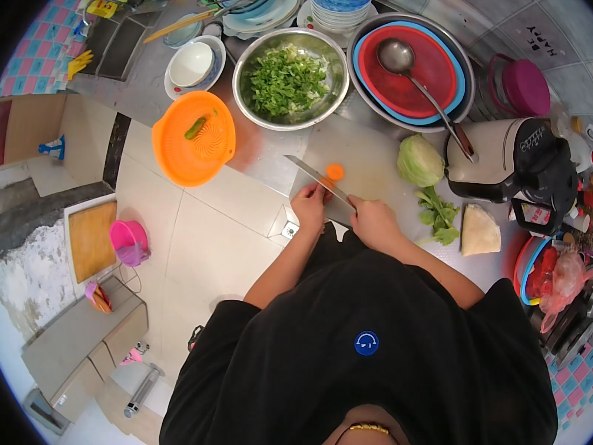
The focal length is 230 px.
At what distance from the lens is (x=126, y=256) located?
159.3cm

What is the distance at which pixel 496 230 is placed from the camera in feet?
1.621

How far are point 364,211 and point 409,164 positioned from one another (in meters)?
0.158

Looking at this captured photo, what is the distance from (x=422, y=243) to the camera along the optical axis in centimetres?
54.2

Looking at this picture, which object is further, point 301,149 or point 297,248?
point 301,149

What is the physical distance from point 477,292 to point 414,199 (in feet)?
1.007

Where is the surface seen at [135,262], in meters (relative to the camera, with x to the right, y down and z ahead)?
(-1.399, 0.334, 1.575)

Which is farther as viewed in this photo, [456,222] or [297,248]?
[456,222]

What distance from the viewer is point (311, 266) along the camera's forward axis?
1.388 feet

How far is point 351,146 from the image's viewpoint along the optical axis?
1.681ft

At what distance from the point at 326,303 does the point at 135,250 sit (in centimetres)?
187.7

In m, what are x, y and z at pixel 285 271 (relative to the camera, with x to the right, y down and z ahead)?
(-0.021, 0.090, 0.412)

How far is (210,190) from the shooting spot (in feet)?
4.827

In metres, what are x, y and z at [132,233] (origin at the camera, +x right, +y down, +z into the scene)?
(-1.344, 0.089, 1.501)

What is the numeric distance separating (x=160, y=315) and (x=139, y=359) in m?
1.000

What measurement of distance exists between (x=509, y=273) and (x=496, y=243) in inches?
6.50

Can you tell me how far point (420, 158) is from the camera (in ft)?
1.328

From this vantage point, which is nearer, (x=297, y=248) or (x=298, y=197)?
(x=297, y=248)

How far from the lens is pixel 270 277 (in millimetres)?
413

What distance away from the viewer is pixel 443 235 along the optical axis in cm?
53.4

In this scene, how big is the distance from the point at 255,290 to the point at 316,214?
20.1 centimetres
